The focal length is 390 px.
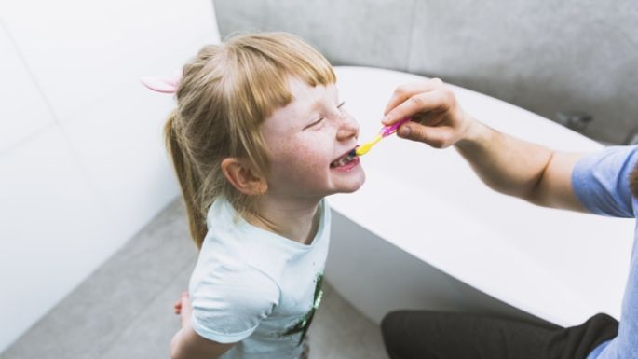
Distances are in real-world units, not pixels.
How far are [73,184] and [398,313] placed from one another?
103 cm

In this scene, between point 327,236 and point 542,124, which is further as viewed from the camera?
point 542,124

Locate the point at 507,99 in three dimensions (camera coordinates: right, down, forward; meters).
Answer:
(0.66, -0.28, 1.36)

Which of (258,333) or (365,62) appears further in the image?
(365,62)

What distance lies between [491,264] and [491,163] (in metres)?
0.62

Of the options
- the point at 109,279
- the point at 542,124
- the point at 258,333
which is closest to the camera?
the point at 258,333

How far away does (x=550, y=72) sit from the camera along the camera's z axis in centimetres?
123

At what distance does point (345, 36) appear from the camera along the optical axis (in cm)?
147

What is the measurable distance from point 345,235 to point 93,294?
946 millimetres

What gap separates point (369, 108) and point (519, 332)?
38.6 inches

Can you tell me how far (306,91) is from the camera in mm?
521

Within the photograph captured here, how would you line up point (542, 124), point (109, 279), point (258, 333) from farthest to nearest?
point (109, 279)
point (542, 124)
point (258, 333)

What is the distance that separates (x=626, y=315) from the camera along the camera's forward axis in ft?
1.56

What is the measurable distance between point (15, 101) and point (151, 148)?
0.46 metres

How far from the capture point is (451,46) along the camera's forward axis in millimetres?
1319

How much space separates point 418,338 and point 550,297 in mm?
520

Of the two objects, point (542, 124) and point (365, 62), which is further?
point (365, 62)

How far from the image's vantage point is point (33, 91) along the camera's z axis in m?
1.01

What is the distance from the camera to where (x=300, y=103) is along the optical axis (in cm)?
51

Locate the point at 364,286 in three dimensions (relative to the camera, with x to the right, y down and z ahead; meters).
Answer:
(0.13, 0.31, 1.11)

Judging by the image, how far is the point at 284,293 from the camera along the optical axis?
1.97 feet

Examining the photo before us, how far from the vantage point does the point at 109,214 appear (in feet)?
4.45

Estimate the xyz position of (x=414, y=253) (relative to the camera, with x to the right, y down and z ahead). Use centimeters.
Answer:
(21, 16, 86)
